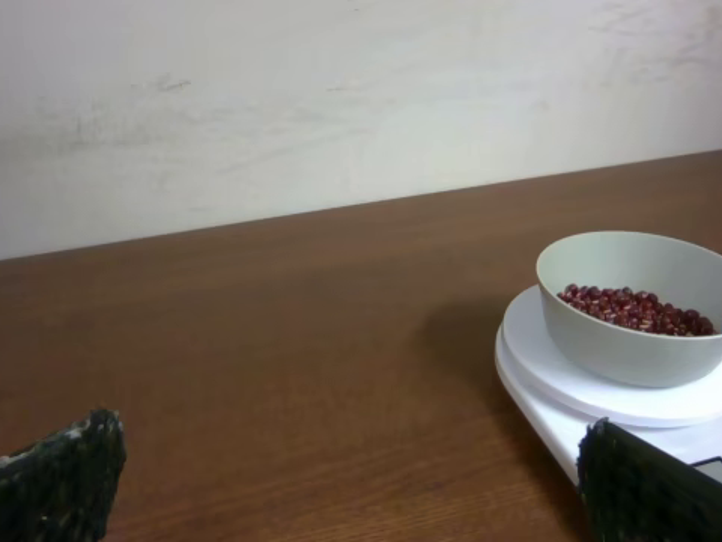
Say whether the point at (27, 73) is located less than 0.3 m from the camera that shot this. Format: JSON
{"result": false}
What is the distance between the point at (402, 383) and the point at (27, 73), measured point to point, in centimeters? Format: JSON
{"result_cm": 50}
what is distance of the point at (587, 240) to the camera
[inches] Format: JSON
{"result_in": 13}
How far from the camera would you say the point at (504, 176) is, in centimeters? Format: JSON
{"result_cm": 67}
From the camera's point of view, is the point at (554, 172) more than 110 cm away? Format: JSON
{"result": false}
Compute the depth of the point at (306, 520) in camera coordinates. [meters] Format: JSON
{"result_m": 0.27}
